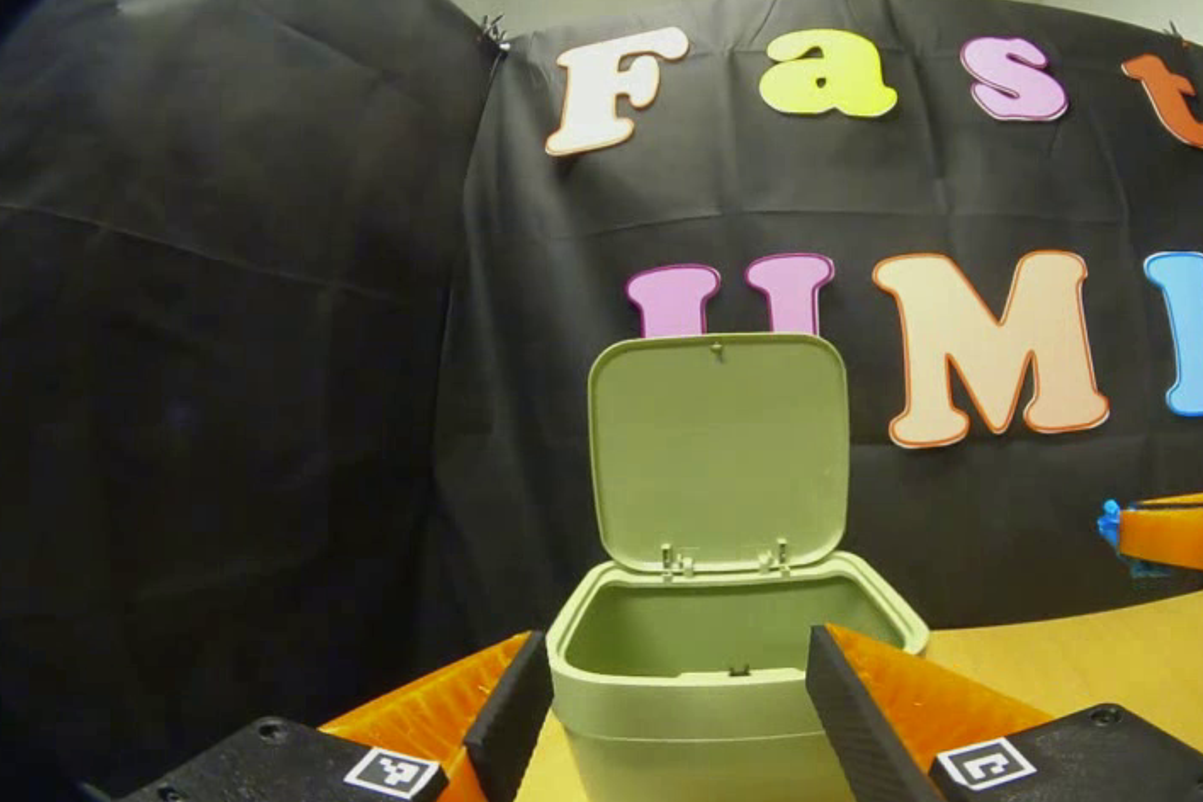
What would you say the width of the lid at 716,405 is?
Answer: 19.0 cm.
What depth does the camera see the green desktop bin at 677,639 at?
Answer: 40.2 cm.
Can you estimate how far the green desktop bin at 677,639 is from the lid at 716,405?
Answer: 22.1 cm.
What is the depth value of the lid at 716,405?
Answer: 38.6 cm.
